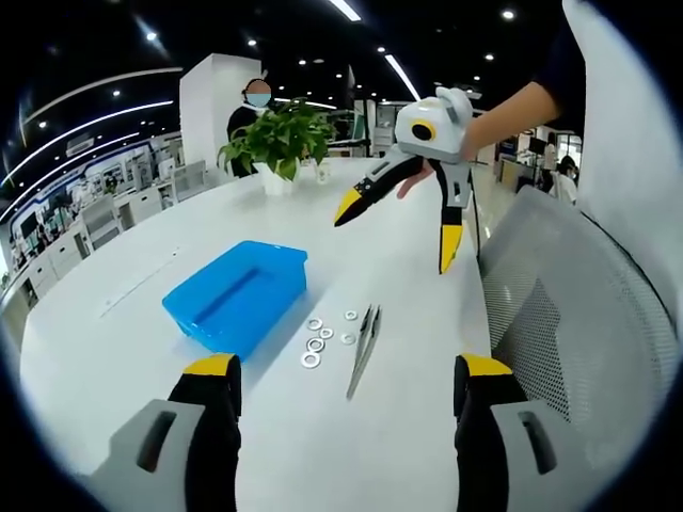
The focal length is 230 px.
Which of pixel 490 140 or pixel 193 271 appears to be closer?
pixel 490 140

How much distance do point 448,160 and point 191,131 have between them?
3783 millimetres

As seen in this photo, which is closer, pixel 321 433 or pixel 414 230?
pixel 321 433

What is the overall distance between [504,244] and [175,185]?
9.219 feet

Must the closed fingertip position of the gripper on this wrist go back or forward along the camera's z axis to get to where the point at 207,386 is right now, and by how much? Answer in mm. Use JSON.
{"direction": "back", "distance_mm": 49}

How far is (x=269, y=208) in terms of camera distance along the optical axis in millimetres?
620

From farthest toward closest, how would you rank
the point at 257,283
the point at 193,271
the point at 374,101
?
the point at 374,101, the point at 193,271, the point at 257,283

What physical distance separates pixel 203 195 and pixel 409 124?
1.056m

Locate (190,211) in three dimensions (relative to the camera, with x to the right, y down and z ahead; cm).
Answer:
(-58.6, -16.9, 69.1)

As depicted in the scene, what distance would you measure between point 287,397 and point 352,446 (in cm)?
7.2

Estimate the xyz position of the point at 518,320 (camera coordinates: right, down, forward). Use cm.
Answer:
(22.0, 8.2, 21.9)

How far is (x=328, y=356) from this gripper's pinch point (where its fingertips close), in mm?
103

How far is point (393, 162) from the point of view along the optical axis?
250 millimetres

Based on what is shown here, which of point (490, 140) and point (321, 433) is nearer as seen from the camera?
point (321, 433)

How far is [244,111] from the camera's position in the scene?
1152mm

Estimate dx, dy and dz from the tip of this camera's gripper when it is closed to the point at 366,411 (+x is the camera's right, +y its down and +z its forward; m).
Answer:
(0.013, 0.070, 0.040)

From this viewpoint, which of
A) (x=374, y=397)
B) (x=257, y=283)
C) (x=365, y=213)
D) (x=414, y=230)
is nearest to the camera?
(x=374, y=397)

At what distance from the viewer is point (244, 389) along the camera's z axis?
0.168m

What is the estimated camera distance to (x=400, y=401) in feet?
0.528

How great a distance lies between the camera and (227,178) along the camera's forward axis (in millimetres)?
2550

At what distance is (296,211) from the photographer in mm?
586

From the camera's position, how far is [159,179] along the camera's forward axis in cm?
217.9

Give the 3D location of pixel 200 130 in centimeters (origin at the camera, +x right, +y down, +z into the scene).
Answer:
(-212.1, -182.8, 238.3)

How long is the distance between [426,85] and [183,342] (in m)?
5.950

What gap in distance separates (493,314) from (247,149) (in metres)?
0.760

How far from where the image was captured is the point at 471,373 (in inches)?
3.04

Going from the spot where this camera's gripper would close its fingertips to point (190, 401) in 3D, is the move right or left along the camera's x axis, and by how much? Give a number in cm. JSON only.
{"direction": "left", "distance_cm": 6.1}
